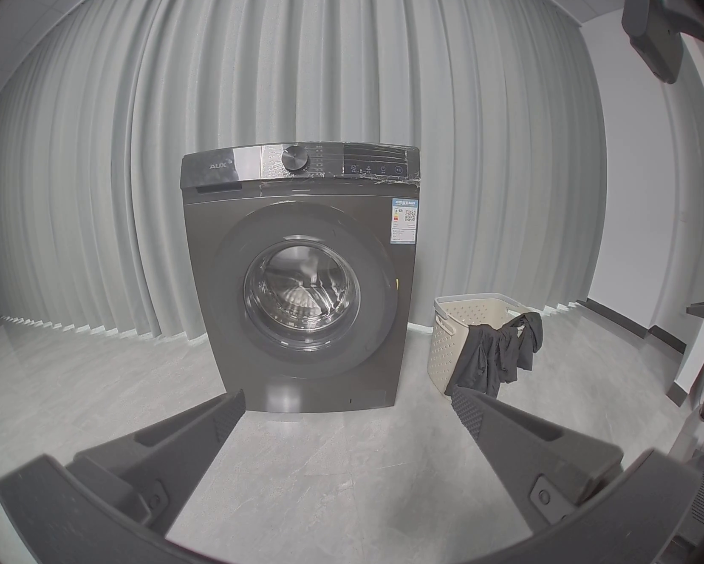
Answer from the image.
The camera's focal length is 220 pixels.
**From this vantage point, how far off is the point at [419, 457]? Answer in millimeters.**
Roughly 555 millimeters

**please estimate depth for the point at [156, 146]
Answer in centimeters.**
Roughly 72.8 centimeters

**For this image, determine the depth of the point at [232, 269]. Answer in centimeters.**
Roughly 48.9 centimeters

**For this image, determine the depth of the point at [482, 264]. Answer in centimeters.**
Roughly 123.5 centimeters

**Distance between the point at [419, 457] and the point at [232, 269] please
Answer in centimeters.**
Roughly 75.8 centimeters

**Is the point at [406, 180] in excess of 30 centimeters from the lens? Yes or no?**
Yes

